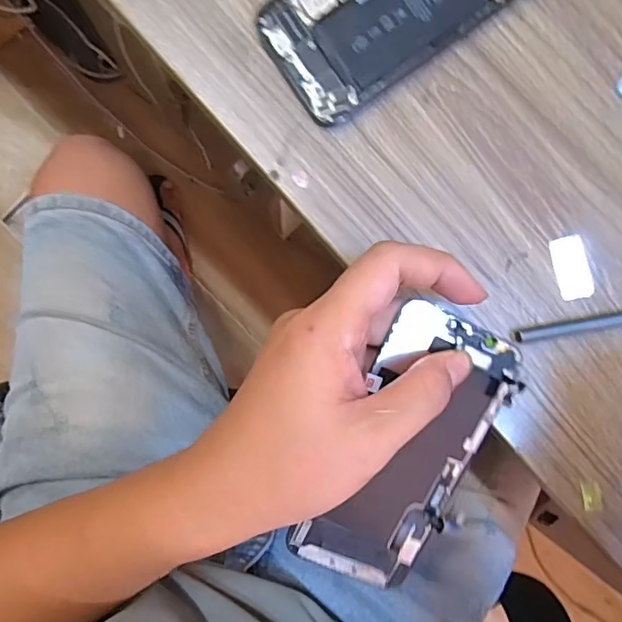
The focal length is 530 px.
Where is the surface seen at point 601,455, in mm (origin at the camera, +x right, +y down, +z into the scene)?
(158, 80, 288)

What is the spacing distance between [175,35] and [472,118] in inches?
6.36

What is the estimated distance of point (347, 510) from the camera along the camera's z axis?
268 millimetres

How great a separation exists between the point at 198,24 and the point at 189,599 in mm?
325

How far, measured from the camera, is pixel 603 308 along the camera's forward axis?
0.964 ft

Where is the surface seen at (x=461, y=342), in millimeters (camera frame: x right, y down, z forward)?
(72, 17, 259)

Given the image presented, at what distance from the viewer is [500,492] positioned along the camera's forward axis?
1.438ft

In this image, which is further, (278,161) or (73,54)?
(73,54)

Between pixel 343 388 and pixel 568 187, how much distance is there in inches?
6.86

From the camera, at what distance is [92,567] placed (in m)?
0.238

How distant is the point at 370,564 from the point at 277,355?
12.9 cm

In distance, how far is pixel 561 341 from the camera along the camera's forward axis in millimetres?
290

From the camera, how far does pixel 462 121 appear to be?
0.295m

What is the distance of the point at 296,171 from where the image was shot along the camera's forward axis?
291 millimetres

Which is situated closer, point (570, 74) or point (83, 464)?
point (570, 74)

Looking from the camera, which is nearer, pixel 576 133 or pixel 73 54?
pixel 576 133

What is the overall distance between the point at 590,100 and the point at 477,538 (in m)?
0.320

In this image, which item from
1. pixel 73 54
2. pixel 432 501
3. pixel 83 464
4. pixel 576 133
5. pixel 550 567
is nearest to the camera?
pixel 432 501

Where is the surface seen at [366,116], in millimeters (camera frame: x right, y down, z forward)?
(29, -101, 293)

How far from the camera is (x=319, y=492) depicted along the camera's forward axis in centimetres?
21.9

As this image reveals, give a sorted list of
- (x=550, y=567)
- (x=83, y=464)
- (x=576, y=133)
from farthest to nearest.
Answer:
(x=550, y=567)
(x=83, y=464)
(x=576, y=133)

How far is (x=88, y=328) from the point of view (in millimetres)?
442

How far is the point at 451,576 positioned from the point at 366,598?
0.235 feet
